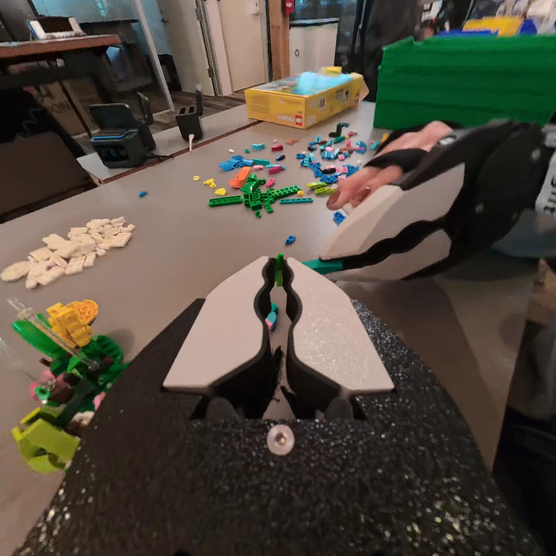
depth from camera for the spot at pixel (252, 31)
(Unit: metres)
3.88 metres, roughly.
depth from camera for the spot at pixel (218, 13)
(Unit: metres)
3.37 metres, roughly.
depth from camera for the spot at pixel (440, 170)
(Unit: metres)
0.13 metres, roughly.
